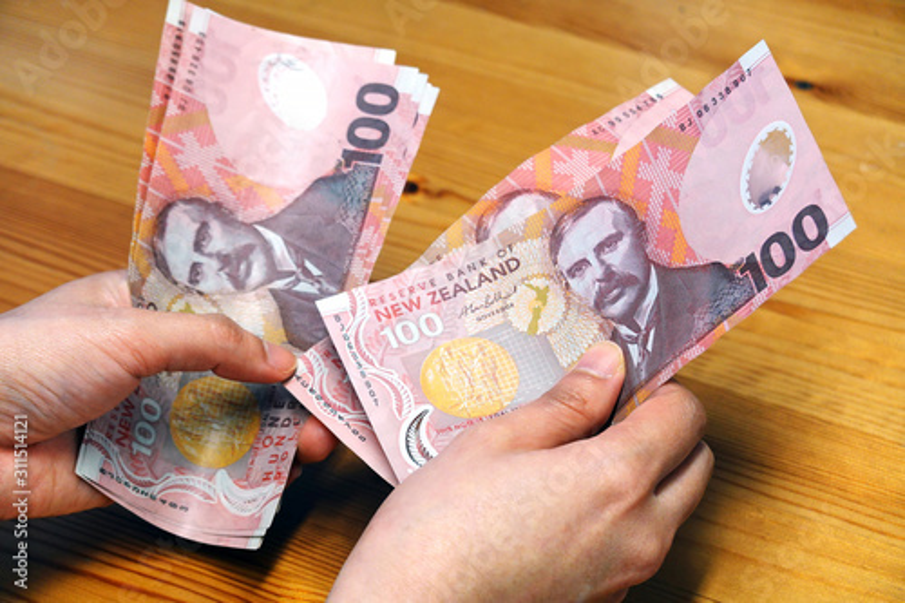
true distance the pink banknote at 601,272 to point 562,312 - 1.7cm
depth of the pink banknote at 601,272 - 34.9cm
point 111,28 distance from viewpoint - 46.3cm
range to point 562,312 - 34.9cm
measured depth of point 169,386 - 34.9cm
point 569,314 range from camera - 34.9cm
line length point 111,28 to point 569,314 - 23.0cm
